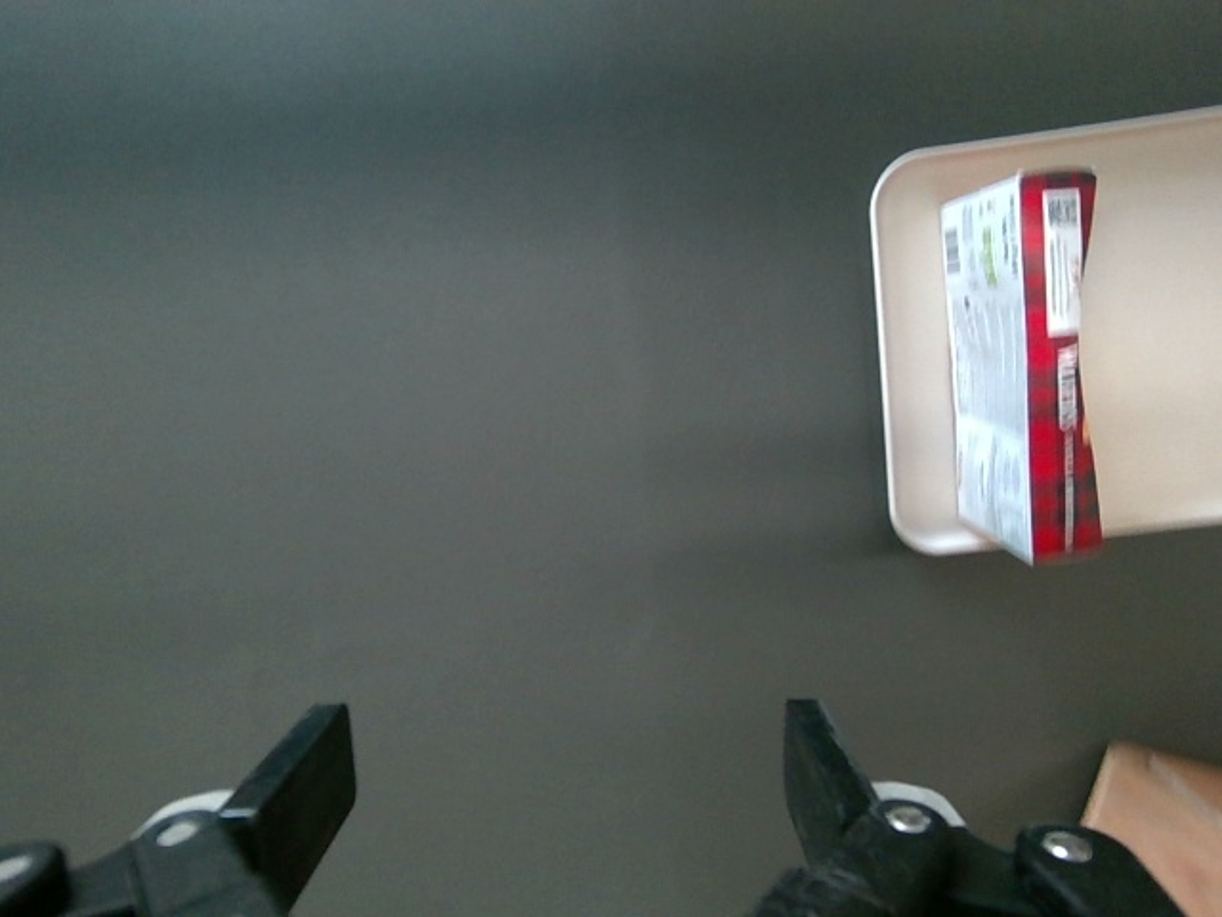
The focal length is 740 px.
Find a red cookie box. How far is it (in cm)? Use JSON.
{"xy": [1028, 365], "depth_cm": 39.6}
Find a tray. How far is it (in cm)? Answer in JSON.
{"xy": [907, 344], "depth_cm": 49.9}
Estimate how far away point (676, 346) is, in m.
0.506
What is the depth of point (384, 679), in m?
0.561
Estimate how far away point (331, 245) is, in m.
0.502
